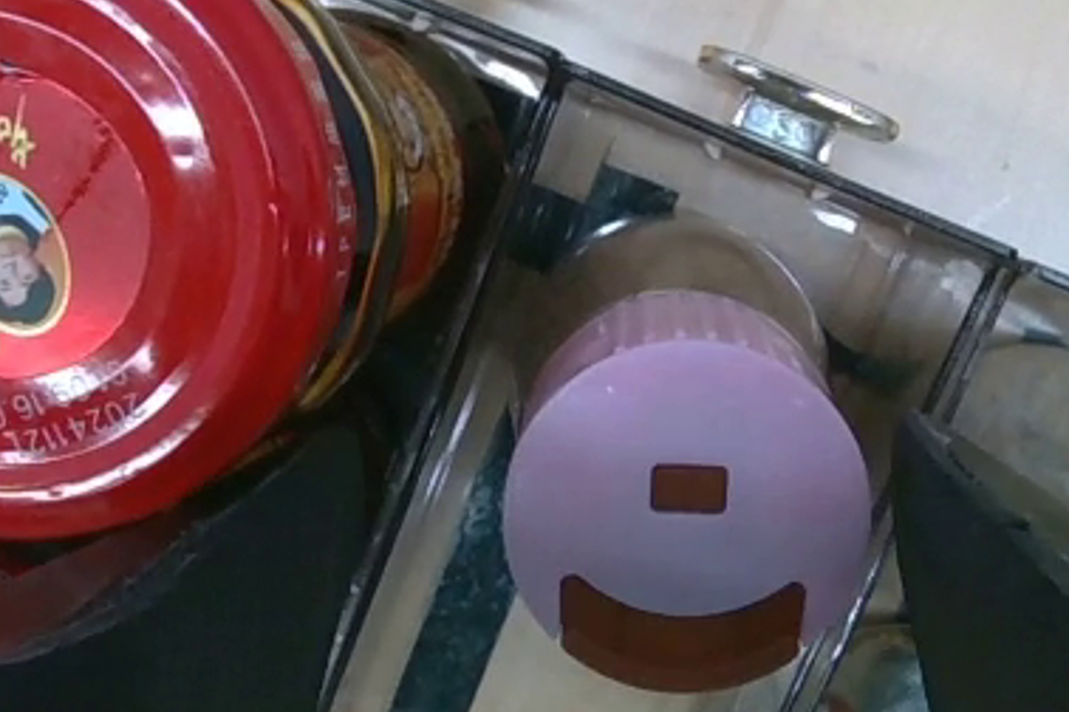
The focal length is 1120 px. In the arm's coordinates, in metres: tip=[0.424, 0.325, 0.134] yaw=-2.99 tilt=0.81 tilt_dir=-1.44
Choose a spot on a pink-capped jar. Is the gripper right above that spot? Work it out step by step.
Pink-capped jar: at (685, 526)
Going straight down, the gripper lands at: (622, 446)
Offset right in the image ~ 0.008 m
Offset up in the image ~ -0.008 m
Image right, in the arm's axes = (cos(yaw), sin(yaw)) = (cos(-2.99), sin(-2.99)) = (-0.989, -0.151)
Image up, in the arm's axes = (-sin(yaw), cos(yaw)) = (0.151, -0.989)
Move = offset right * image right + offset up * image up = 0.008 * (-0.989, -0.151) + (-0.008) * (0.151, -0.989) = (-0.009, 0.007) m
Target = tip + move = (0.424, 0.325) + (-0.009, 0.007) = (0.415, 0.332) m
Distance to move = sqrt((-0.009)**2 + 0.007**2) = 0.011 m
Lined up (within 0.02 m)? 0.011 < 0.02, so yes
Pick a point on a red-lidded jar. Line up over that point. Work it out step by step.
Red-lidded jar: at (21, 196)
Going straight down, the gripper lands at: (622, 446)
Offset right in the image ~ -0.054 m
Offset up in the image ~ 0.032 m
Image right, in the arm's axes = (cos(yaw), sin(yaw)) = (cos(-2.99), sin(-2.99)) = (-0.989, -0.151)
Image up, in the arm's axes = (-sin(yaw), cos(yaw)) = (0.151, -0.989)
Move = offset right * image right + offset up * image up = -0.054 * (-0.989, -0.151) + 0.032 * (0.151, -0.989) = (0.058, -0.023) m
Target = tip + move = (0.424, 0.325) + (0.058, -0.023) = (0.482, 0.302) m
Distance to move = sqrt(0.058**2 + (-0.023)**2) = 0.062 m
Lined up before the move (within 0.02 m)? 0.062 >= 0.02, so no
